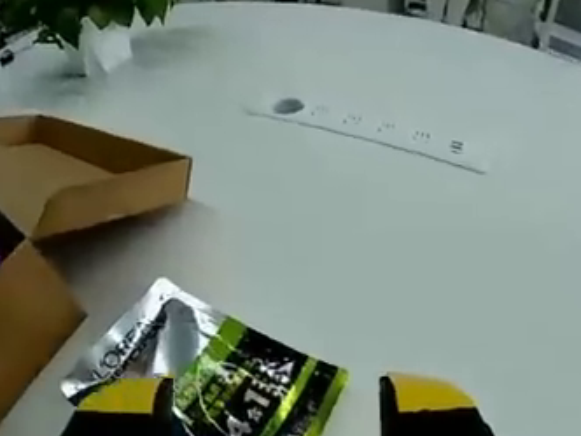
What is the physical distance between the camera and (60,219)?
0.196 meters

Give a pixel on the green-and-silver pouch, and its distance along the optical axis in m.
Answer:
[212,400], 0.204 m

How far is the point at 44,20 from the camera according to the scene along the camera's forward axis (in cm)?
49.2

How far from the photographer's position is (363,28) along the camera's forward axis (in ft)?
2.309

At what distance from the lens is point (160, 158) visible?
31.9 centimetres

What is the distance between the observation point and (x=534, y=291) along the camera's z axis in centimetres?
24.5

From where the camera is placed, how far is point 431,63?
55.7 cm

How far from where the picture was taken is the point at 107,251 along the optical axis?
0.978 feet

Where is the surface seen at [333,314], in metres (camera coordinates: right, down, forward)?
(0.030, 0.066, 0.248)

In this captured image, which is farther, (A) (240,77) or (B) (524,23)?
(B) (524,23)

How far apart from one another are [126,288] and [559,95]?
2.291 feet

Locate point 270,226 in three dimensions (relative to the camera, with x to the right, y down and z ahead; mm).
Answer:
(-17, 7, 310)

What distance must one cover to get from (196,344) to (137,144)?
202 millimetres

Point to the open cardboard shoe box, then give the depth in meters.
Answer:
[28,242], 0.186 meters

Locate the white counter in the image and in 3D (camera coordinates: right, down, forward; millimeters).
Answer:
[553,242], at (244, 23, 278)

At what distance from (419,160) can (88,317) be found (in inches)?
13.49

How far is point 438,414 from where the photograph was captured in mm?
78

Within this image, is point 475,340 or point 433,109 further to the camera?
point 433,109

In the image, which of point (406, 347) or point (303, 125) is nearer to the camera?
point (406, 347)

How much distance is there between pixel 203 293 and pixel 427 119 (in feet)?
1.093
